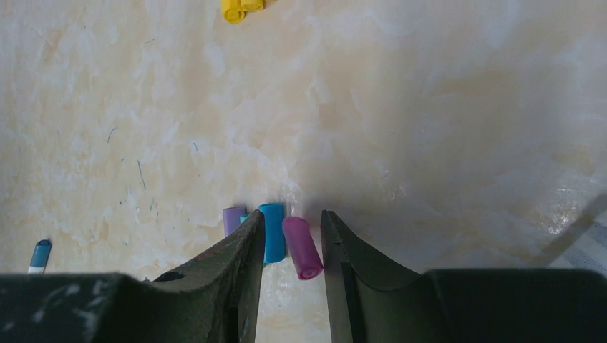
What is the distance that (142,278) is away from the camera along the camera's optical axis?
0.240 metres

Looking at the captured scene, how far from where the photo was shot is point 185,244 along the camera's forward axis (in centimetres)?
21.2

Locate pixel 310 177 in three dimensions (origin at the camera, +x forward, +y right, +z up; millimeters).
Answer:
(159, 3, -2)

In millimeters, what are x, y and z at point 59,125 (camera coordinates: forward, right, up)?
(311, -249, 49)

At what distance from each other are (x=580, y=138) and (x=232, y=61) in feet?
0.552

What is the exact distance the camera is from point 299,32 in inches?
6.30

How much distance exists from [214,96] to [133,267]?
15.7cm

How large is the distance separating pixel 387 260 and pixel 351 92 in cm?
8.6

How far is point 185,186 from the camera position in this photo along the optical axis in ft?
0.690

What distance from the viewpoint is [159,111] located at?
22.4cm

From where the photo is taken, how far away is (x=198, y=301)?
0.163 ft

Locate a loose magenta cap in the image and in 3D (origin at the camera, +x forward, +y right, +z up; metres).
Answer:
[302,246], at (0.131, -0.001, -0.031)

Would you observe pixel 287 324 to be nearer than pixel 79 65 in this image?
Yes

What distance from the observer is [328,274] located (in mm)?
118

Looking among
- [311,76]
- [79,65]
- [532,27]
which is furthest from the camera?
[79,65]

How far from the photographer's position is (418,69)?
5.11 inches

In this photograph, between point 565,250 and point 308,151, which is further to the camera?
point 308,151

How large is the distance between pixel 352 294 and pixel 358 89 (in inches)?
3.93
